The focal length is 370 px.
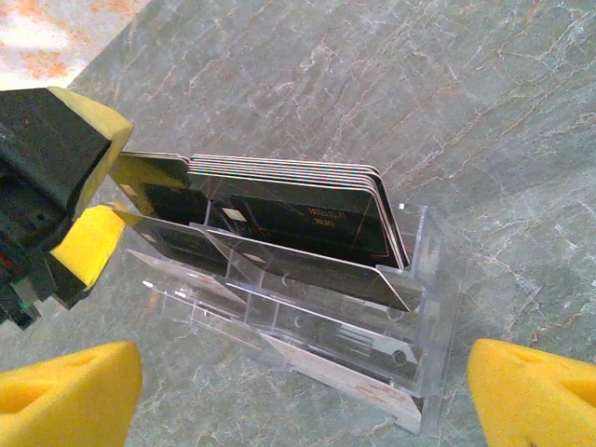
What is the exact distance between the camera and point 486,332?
18.5 cm

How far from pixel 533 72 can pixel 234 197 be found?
172 mm

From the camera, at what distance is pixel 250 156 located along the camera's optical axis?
0.967ft

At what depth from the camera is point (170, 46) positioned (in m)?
0.39

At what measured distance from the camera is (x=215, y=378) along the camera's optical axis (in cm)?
27.7

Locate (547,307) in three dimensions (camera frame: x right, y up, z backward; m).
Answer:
(0.118, -0.042, -0.174)

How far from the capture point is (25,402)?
2.82 inches

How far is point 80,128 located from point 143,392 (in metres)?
0.26

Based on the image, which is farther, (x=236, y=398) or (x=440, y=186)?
(x=236, y=398)

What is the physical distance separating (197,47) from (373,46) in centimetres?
19.5

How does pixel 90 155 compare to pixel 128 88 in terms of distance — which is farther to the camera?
pixel 128 88

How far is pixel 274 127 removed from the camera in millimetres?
287

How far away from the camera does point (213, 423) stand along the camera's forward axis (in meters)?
0.27

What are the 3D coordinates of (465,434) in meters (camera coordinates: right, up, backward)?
(0.083, -0.109, -0.183)

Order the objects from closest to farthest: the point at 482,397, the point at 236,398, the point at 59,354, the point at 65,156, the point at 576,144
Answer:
the point at 482,397 → the point at 65,156 → the point at 576,144 → the point at 236,398 → the point at 59,354

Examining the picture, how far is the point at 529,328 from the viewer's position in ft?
0.58

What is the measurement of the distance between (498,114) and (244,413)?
25.4 centimetres

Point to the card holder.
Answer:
(425, 271)
